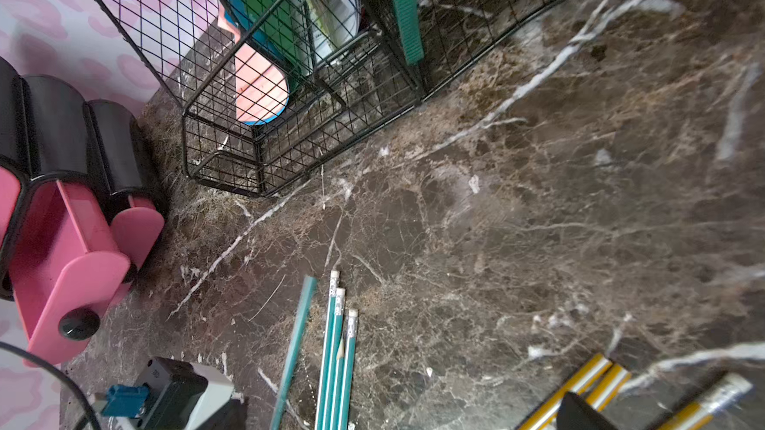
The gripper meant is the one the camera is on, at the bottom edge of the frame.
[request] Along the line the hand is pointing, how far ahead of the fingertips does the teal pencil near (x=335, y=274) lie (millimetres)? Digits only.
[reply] 141
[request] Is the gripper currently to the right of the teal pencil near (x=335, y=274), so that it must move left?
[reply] yes
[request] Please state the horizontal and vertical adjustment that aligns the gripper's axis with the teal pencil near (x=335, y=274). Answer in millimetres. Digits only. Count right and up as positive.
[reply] (-46, -34)
